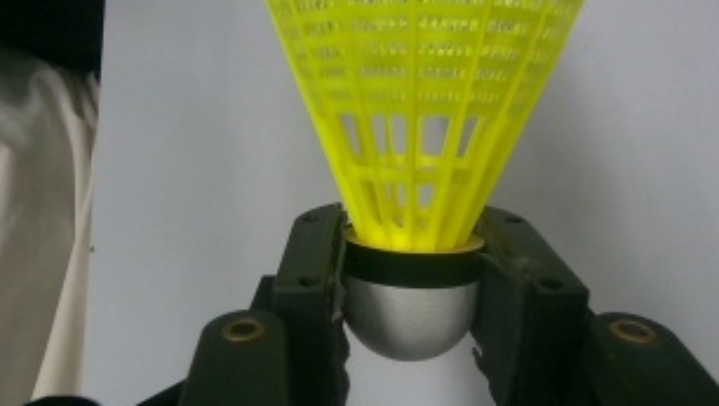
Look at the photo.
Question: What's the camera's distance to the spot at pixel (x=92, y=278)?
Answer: Approximately 22.0 cm

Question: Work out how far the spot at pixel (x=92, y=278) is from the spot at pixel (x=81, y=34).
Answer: Approximately 20.0 cm

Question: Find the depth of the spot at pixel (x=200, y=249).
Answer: Approximately 22.0 cm

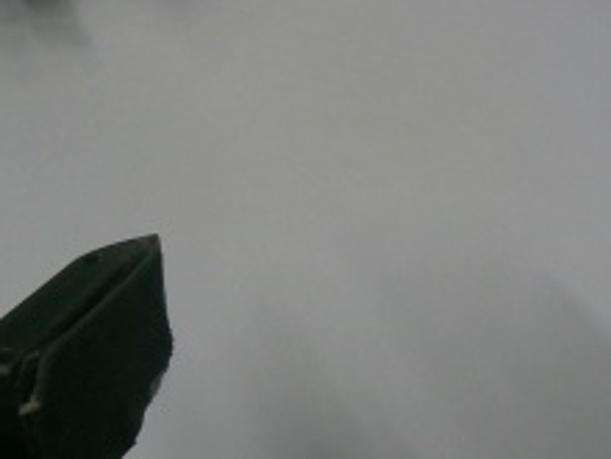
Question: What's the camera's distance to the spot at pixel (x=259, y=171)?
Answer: Approximately 23.7 cm

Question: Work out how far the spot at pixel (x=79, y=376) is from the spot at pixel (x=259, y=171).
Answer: Approximately 17.1 cm

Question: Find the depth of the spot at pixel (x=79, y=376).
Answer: Approximately 7.0 cm

